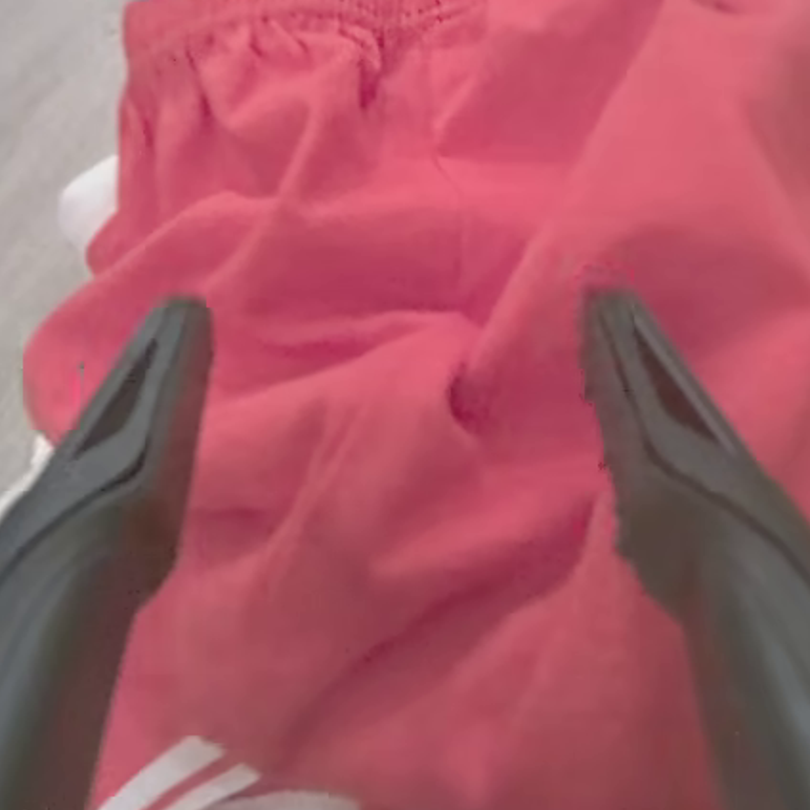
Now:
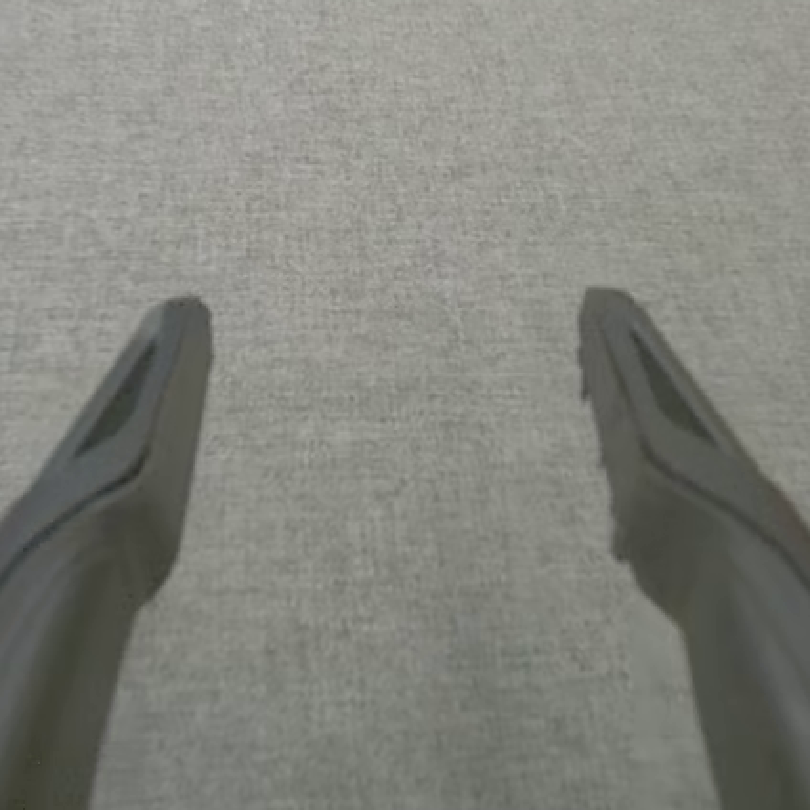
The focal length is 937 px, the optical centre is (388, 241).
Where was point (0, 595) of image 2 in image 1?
on the gripper
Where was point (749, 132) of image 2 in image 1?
out of view
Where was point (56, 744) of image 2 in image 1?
on the gripper
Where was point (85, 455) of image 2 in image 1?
on the gripper
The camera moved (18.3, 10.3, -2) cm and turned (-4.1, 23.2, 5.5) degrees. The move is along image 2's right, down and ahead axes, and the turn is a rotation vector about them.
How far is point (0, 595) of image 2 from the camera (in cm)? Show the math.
Match in image 1: it moves with the camera, so can't triangulate
Depth ≈ 6.8 cm
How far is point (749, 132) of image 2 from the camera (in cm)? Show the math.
Match in image 1: out of view, so can't triangulate
Depth ≈ 20.5 cm
